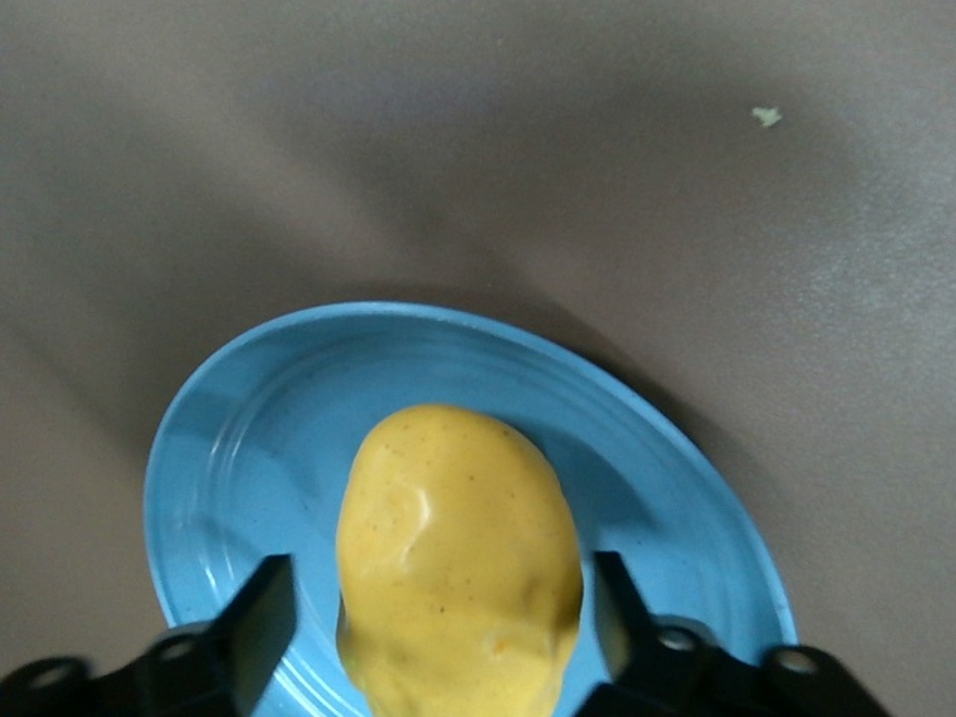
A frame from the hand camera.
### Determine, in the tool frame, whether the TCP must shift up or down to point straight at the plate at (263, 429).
You'd move up.

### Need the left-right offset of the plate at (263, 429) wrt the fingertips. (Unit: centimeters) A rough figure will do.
Approximately 6 cm to the left.

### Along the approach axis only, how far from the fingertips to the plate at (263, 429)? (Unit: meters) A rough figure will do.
Still 0.02 m.

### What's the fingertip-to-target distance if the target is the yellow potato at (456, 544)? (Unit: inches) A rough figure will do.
Distance is 2 in.

